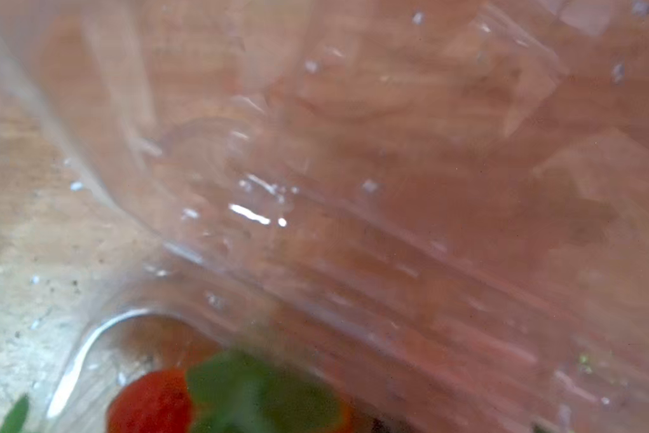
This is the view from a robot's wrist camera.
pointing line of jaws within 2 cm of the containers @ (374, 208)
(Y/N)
N
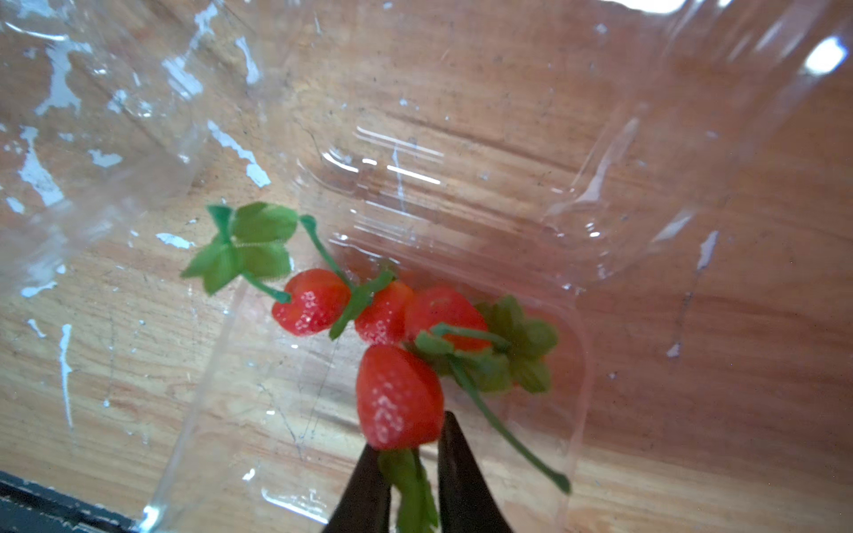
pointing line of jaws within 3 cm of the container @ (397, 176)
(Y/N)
N
